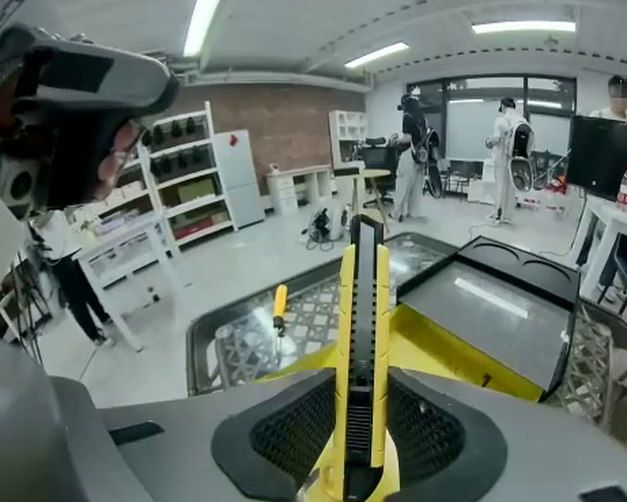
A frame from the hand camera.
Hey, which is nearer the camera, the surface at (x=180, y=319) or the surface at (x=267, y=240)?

The surface at (x=180, y=319).

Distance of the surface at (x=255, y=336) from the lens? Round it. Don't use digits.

One foot.

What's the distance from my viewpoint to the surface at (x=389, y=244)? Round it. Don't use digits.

Two feet.

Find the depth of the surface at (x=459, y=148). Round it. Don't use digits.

Eleven feet.

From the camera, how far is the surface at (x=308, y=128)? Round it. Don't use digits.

Thirteen feet.

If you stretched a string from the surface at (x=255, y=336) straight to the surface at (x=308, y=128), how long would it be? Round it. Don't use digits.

Fifteen feet.

